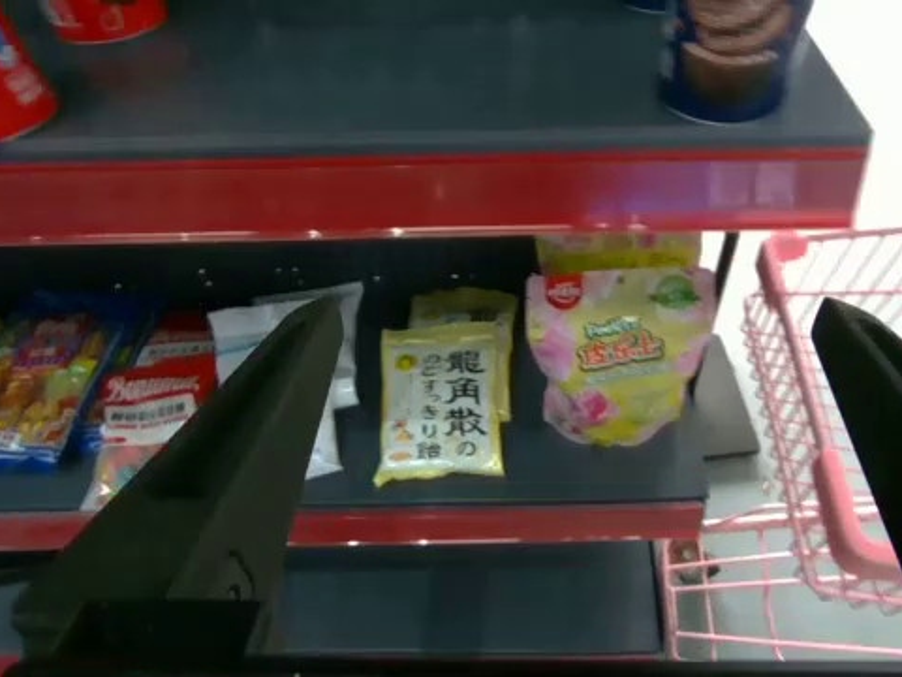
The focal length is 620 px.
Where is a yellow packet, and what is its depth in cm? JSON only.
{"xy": [440, 433], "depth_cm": 66.1}
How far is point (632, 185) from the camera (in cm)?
29.4
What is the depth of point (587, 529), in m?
0.643
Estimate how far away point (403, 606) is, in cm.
98.4
